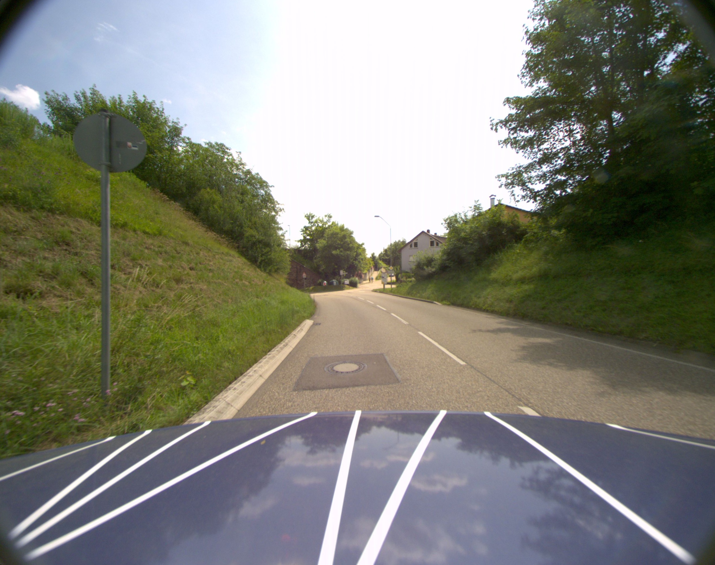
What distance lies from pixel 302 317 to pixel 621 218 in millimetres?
12116

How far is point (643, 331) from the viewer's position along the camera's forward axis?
19.2ft

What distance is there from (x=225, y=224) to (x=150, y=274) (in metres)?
11.6

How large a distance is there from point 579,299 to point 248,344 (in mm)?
9765

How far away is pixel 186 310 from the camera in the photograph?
18.5 feet

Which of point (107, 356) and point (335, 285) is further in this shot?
point (335, 285)

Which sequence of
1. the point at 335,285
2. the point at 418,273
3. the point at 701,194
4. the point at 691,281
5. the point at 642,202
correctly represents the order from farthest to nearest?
the point at 335,285 > the point at 418,273 > the point at 642,202 > the point at 701,194 > the point at 691,281

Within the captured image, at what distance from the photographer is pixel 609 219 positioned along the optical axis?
867 centimetres

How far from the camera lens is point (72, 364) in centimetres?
268

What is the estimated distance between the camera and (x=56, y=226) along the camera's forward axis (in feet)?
18.1

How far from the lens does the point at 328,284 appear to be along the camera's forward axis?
54.1 meters

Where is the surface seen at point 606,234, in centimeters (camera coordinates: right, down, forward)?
(906, -184, 919)

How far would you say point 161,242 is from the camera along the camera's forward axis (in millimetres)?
8935

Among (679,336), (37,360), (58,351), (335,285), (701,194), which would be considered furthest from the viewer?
(335,285)

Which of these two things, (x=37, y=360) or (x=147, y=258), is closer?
(x=37, y=360)

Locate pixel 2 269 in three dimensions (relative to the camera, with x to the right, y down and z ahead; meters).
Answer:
(-5.31, -0.24, 3.74)

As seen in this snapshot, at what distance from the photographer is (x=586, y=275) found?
342 inches

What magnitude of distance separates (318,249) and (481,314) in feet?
161

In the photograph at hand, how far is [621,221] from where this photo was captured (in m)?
8.75

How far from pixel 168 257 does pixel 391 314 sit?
29.9 ft

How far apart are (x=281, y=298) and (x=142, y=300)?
23.4ft

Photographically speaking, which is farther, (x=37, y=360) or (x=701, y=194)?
(x=701, y=194)

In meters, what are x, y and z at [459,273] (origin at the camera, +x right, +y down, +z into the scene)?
(7.29, -0.87, 18.11)
